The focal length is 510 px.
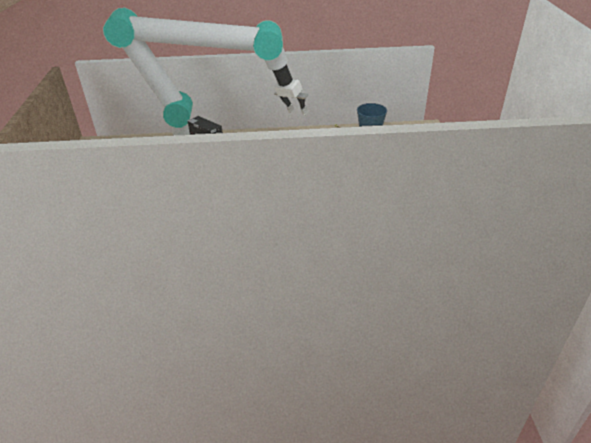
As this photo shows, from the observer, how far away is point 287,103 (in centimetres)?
144.2

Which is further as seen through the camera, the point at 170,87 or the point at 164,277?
the point at 170,87

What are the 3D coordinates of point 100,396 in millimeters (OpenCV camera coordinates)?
(-383, 343, 994)

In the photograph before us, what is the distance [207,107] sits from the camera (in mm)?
1743

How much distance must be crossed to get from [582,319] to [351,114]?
38.19 inches

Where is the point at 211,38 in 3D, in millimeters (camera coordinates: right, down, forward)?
(-210, -457, 1259)

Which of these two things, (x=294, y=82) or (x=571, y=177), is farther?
(x=294, y=82)

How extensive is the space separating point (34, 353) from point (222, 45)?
0.823m

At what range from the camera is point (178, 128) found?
1.433 metres

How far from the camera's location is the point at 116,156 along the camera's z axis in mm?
654

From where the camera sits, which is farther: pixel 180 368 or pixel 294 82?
pixel 294 82

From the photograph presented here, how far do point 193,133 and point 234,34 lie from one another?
0.268m

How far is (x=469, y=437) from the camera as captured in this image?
1.182 meters

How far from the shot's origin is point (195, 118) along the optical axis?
1304 millimetres

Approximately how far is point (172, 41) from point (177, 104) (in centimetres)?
17.0

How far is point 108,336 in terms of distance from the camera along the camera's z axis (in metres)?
0.881

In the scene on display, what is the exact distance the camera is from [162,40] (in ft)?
4.165
